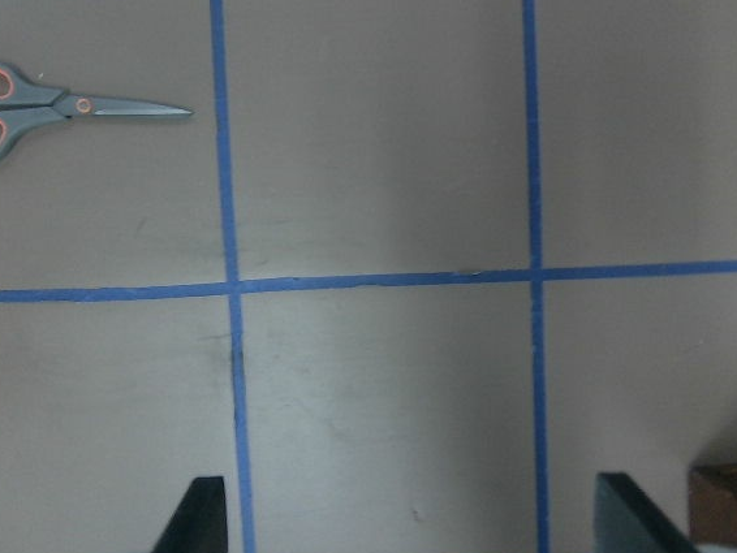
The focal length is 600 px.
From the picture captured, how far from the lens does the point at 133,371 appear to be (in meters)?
0.483

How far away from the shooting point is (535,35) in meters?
0.468

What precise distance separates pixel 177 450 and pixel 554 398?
0.307m

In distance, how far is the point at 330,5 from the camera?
18.25 inches

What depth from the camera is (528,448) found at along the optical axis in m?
0.492

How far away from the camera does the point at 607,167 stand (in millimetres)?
476

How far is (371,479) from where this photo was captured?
49.2cm

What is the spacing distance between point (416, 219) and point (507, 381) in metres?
0.150

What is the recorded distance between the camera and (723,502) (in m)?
0.446

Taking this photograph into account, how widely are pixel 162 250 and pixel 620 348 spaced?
1.229ft

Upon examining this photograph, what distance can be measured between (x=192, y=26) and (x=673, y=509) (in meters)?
0.547

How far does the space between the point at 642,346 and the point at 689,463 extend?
10.5 centimetres

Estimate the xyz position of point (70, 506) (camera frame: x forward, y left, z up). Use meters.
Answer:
(0.490, 0.243, -0.188)

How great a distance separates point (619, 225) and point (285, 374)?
291 millimetres

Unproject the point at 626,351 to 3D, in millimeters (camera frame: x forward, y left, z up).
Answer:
(488, -208, -61)

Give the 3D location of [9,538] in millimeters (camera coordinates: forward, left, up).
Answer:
(491, 295, -215)

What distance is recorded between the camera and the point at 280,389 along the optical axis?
0.485 metres

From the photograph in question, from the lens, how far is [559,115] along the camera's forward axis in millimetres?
472
